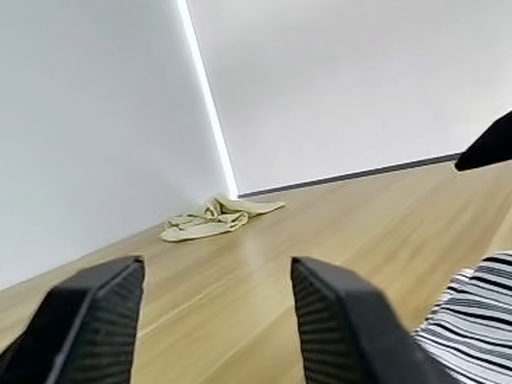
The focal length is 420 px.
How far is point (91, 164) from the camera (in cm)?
84.0
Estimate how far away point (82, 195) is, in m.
0.828
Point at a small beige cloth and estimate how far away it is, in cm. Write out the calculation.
Pixel: (223, 214)
Endpoints: (168, 226), (281, 202)
Size in pixels = √((281 - 168)² + (226 - 202)²) = 116 px
Physical size ≈ 22.6 cm
Depth = focal length × physical size / size in pixels = 420 × 22.6 / 116 = 81.8 cm
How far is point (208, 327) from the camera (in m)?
0.379
